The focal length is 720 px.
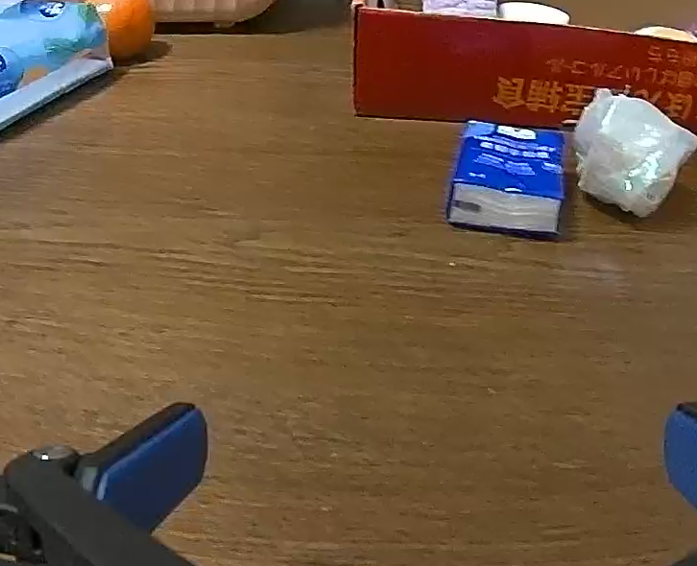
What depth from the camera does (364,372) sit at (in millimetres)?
257

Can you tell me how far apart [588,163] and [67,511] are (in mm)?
308

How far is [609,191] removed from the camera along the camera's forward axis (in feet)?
1.102

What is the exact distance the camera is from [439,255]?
0.317 meters

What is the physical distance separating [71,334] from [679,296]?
256 millimetres

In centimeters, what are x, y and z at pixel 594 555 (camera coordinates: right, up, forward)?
(7.0, -8.2, 19.2)

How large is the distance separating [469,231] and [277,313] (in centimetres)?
10.5

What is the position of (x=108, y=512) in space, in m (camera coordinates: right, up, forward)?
(-0.030, -0.029, 0.083)

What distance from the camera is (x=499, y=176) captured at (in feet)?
1.064

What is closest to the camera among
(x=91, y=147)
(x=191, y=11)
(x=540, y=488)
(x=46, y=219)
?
(x=540, y=488)

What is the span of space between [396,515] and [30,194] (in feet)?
0.858

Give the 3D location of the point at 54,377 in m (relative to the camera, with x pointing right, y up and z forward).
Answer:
(-0.109, -0.036, 0.249)

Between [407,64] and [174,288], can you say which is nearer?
[174,288]

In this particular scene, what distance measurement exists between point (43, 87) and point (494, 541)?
392 millimetres

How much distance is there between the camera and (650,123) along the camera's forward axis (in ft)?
1.065

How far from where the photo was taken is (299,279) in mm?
301

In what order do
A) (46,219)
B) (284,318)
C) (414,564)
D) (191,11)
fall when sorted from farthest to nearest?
(191,11) → (46,219) → (284,318) → (414,564)

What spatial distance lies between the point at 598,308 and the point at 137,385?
0.185 m

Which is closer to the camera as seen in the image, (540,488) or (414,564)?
(414,564)

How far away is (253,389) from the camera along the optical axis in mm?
250

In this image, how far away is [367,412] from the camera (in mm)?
242

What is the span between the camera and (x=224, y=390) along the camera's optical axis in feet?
0.811

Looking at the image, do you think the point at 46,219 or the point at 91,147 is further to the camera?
the point at 91,147
